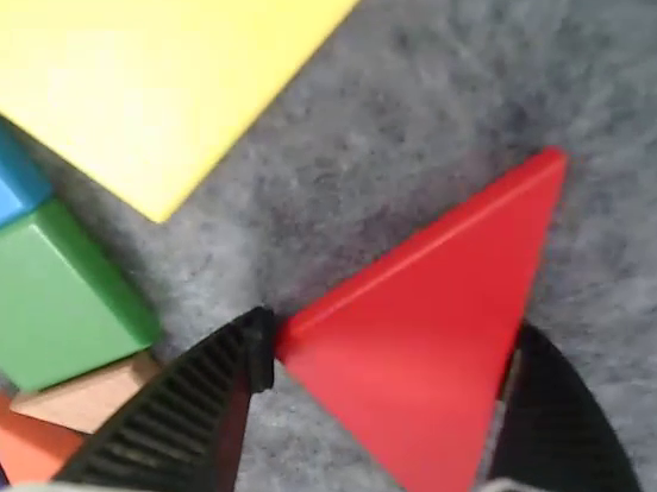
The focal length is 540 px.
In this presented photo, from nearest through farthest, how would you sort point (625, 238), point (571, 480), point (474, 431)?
1. point (571, 480)
2. point (625, 238)
3. point (474, 431)

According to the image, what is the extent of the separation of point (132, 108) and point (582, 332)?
0.098 metres

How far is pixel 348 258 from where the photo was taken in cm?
10.8

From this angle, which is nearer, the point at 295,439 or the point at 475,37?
the point at 475,37

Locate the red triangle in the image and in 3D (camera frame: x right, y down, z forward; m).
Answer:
(432,325), at (0.021, 0.016, 0.109)

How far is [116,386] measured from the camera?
117mm

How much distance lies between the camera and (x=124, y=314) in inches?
4.32

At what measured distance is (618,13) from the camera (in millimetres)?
83

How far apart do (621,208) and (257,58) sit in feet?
0.229

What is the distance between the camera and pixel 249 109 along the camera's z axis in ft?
0.297

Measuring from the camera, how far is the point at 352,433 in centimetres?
12.8

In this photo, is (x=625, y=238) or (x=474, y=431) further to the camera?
(x=474, y=431)

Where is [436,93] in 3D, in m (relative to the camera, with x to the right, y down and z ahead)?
(0.018, -0.025, 0.090)

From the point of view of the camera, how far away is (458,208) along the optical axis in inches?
3.97

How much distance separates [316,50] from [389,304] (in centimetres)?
5.0

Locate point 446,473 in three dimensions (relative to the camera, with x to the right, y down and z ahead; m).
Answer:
(0.029, 0.056, 0.135)

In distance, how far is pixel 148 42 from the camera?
0.086 metres

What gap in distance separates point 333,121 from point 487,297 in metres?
0.045
